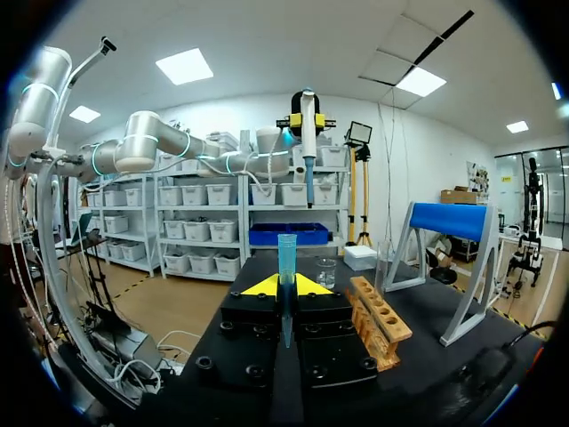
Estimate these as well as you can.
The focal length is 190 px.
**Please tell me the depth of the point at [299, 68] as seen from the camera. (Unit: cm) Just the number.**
185.7

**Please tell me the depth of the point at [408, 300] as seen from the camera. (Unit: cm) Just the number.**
39.5

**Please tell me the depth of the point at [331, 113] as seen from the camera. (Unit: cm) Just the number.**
249.7

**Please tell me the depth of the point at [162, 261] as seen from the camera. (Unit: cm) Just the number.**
197.3

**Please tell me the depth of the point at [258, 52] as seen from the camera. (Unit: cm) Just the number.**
152.7

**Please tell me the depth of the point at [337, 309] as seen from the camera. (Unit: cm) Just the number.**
8.6

